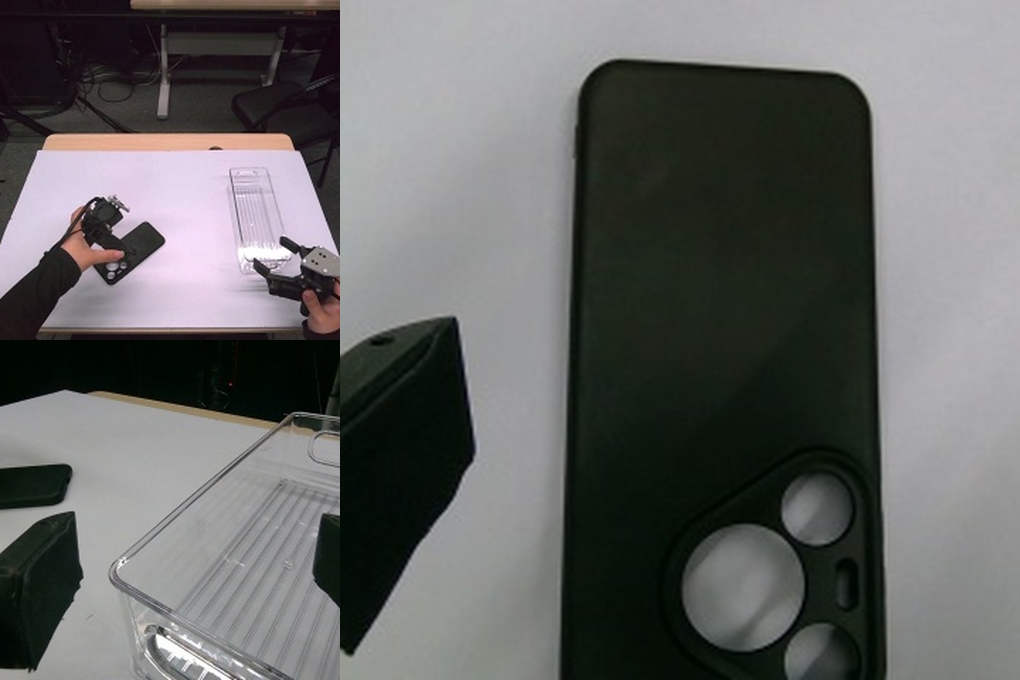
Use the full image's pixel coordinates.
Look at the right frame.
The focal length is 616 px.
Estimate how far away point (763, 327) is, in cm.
15.6
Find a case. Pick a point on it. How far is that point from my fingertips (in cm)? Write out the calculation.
Where the fingertips would meet: at (780, 375), depth ~ 11.2 cm
Case: at (720, 352), depth ~ 15.4 cm
Forward = object depth - fingertip depth = 15.4 - 11.2 = 4.2 cm
Right of the fingertips ~ -1.1 cm
Down from the fingertips ~ -0.3 cm
Distance = sqrt(forward**2 + right**2 + down**2) = sqrt(4.2**2 + (-1.1)**2 + (-0.3)**2) = 4.4 cm
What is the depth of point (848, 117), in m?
0.165
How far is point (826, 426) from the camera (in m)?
0.155
